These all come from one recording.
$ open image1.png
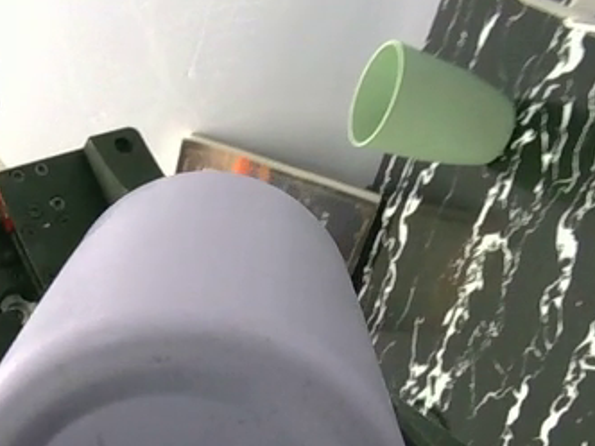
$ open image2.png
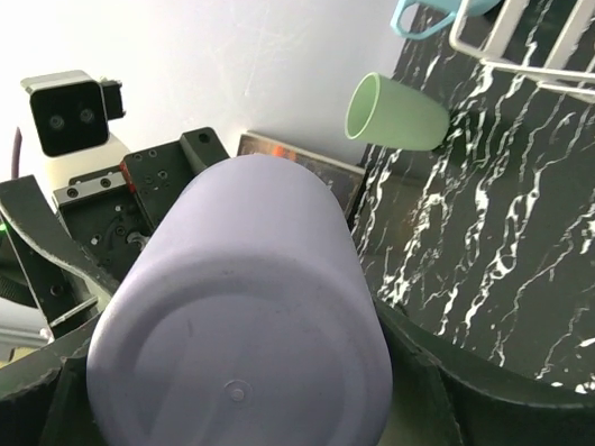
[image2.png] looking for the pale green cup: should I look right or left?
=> Right.
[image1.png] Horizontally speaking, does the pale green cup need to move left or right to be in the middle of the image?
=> Left.
